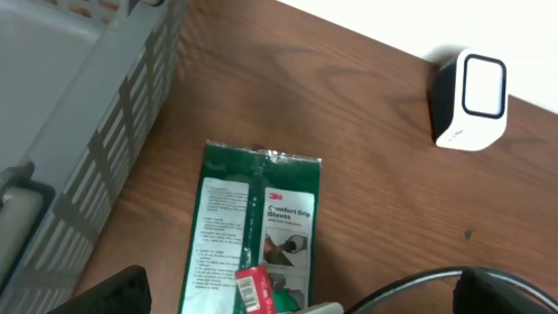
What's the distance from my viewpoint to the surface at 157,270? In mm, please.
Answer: 375
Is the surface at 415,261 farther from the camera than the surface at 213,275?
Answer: yes
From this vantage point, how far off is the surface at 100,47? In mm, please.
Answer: 228
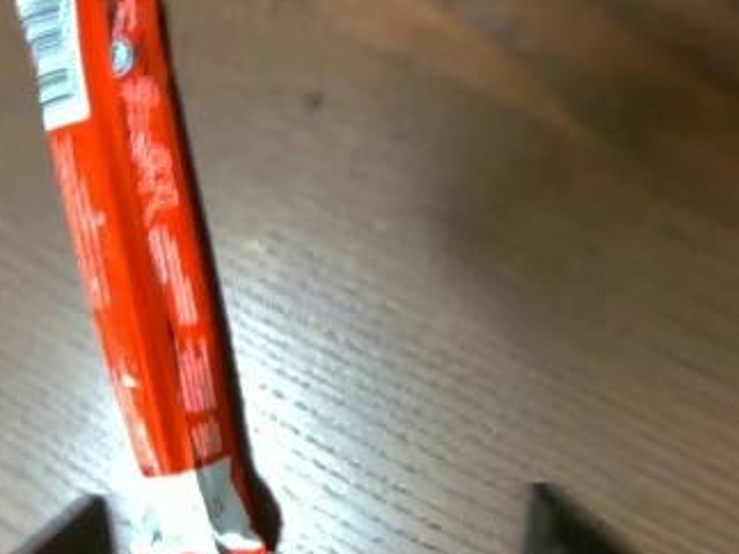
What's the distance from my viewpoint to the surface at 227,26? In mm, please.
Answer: 165
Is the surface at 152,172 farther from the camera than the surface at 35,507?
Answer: no
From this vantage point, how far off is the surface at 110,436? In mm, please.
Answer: 185
